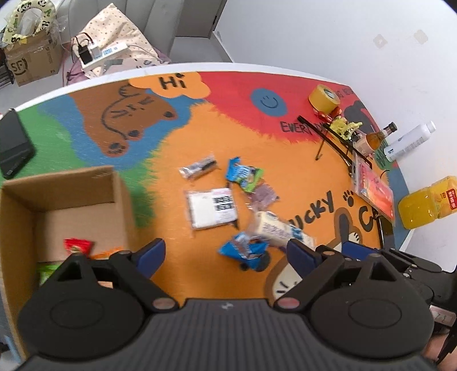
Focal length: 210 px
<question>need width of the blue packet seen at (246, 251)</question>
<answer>3.9 centimeters</answer>
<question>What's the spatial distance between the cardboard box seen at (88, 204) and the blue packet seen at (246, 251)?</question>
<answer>23.2 centimeters</answer>
